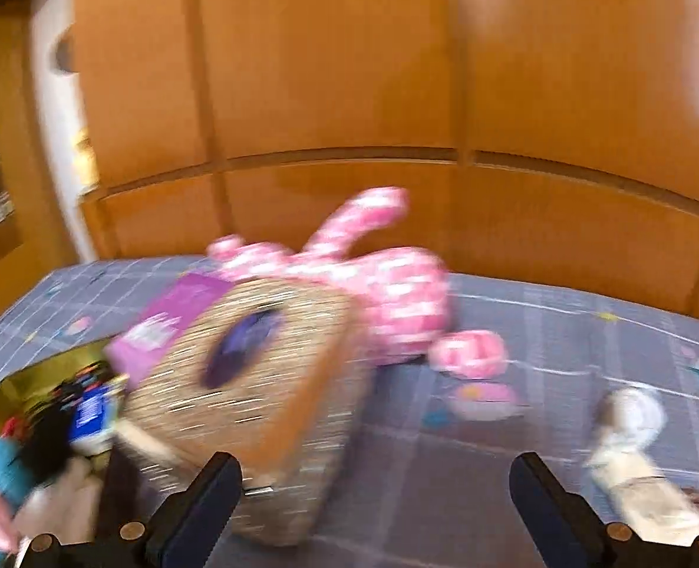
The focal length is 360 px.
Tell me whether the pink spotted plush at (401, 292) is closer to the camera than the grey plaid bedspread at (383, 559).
nope
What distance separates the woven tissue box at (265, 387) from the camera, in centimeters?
about 18.4cm
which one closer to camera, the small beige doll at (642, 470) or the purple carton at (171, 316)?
the small beige doll
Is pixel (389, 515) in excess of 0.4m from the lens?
nope
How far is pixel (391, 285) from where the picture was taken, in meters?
about 0.269m
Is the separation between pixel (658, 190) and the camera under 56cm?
yep
